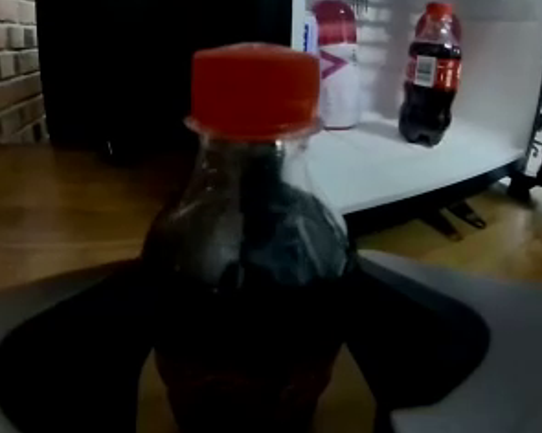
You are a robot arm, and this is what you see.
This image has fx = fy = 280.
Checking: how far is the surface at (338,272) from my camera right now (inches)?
4.0 in
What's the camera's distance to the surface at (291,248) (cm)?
9.1 cm
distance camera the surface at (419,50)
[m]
0.242 m
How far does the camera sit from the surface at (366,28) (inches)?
13.2 in
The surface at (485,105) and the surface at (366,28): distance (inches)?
8.3 in
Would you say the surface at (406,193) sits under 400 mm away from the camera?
Yes
